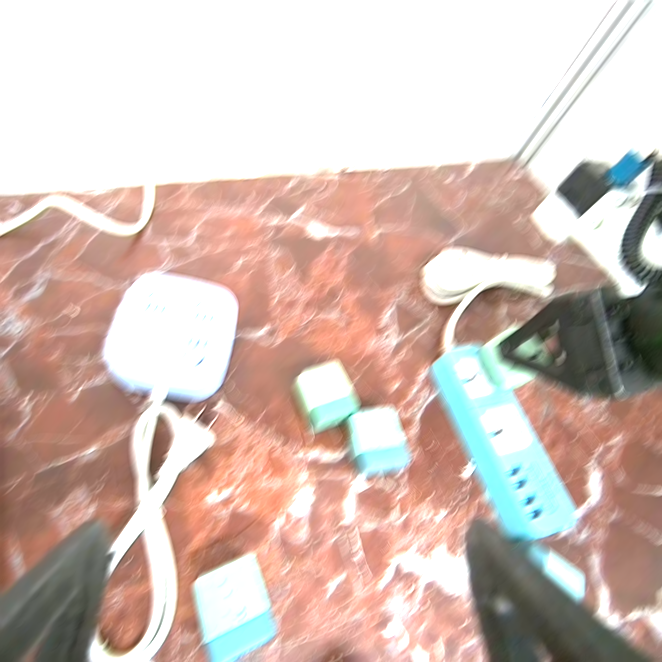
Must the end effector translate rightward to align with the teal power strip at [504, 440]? Yes.
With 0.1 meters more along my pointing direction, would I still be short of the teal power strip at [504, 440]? Yes.
